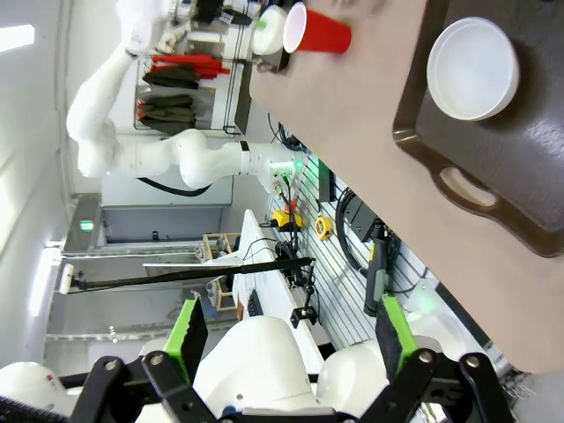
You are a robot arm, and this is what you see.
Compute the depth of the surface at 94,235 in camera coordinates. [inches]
144.6in
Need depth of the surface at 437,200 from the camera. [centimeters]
38.8cm
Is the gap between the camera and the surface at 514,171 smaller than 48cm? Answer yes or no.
yes
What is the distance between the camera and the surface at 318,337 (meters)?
0.914m
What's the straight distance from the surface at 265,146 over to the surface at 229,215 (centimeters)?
363.1cm
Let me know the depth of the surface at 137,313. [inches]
119.3in
